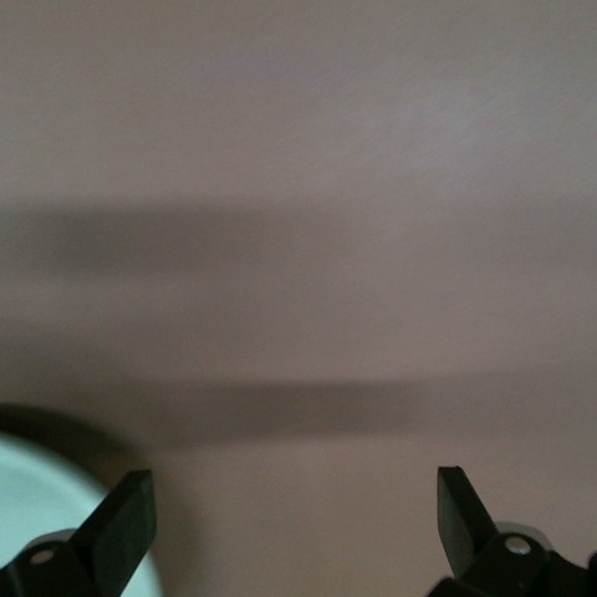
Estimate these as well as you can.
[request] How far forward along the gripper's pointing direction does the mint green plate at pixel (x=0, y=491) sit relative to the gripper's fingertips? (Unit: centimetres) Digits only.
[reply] 6.6
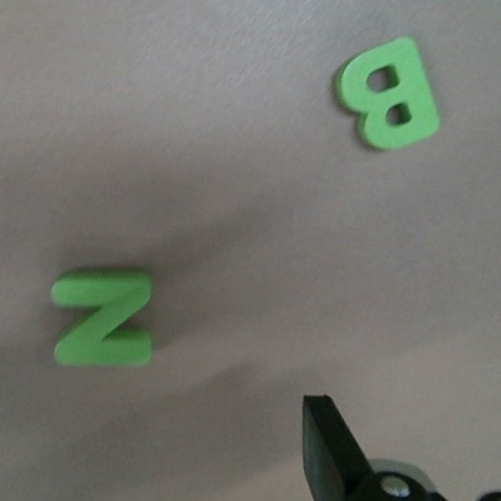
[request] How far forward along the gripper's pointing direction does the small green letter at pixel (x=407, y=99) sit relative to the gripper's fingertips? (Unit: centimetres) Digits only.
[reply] 1.1
